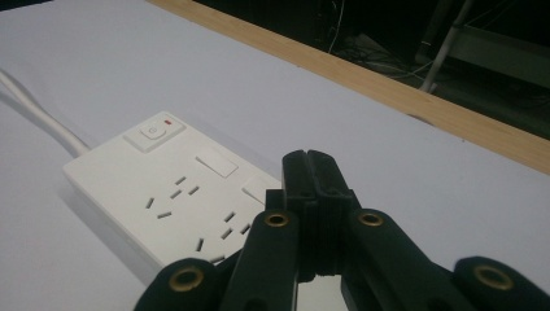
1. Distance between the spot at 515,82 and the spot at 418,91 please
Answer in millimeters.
roughly 1641 millimeters
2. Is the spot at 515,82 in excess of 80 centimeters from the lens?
Yes.
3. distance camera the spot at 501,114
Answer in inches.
The spot at 501,114 sits about 55.4 inches away.
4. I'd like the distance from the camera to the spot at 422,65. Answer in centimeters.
I'd estimate 165.9 centimeters.
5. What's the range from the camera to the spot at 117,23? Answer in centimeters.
Roughly 40.9 centimeters from the viewpoint.
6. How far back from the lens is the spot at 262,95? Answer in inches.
About 12.0 inches from the camera.
